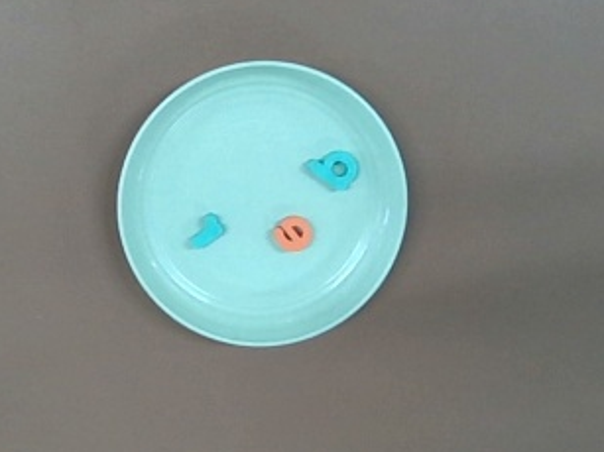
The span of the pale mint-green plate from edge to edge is 197mm.
